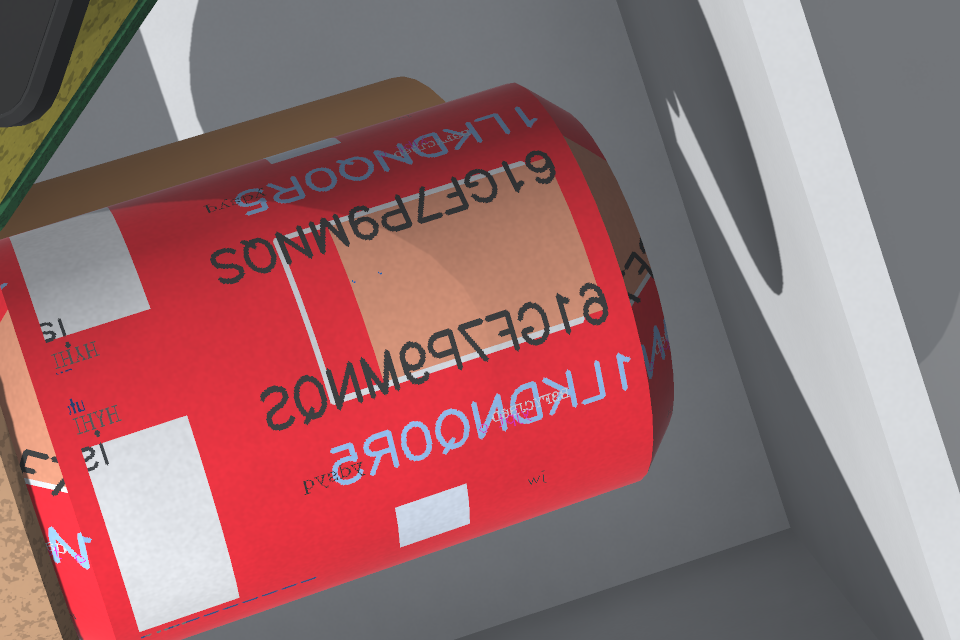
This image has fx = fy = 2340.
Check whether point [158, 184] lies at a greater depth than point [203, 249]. Yep.
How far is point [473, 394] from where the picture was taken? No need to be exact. Approximately 0.33 m.
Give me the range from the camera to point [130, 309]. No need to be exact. Approximately 0.32 m.
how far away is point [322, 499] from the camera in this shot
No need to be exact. Approximately 0.33 m.
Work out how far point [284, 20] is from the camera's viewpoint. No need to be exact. Approximately 0.52 m.
